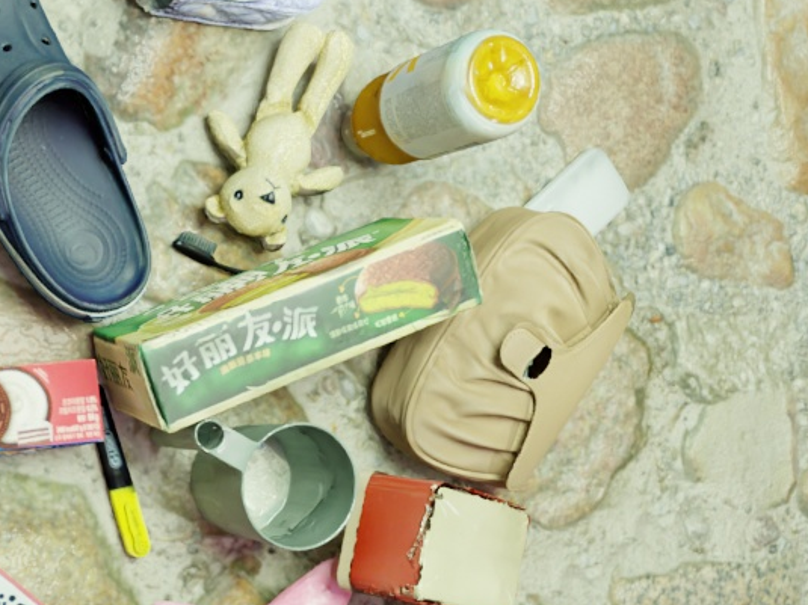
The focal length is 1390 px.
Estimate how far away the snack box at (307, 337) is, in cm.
92.4
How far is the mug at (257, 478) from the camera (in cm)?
93.5
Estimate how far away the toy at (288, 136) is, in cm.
95.6
